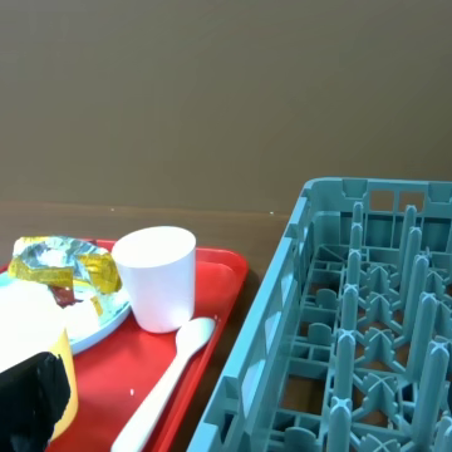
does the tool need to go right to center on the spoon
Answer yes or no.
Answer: No.
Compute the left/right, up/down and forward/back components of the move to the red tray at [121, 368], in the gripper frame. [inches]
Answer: 4.6 inches to the left, 7.3 inches down and 7.6 inches forward.
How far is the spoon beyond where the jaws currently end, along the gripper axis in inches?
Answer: Approximately 8.7 inches.
